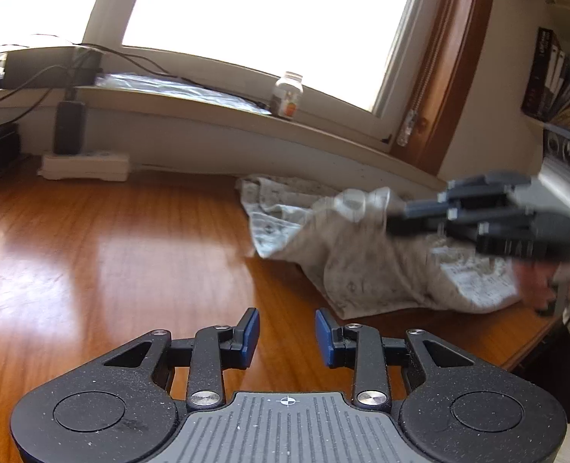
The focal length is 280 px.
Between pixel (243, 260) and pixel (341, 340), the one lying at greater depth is pixel (243, 260).
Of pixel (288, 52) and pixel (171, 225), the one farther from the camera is pixel (288, 52).
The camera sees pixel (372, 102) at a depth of 61.4 centimeters.
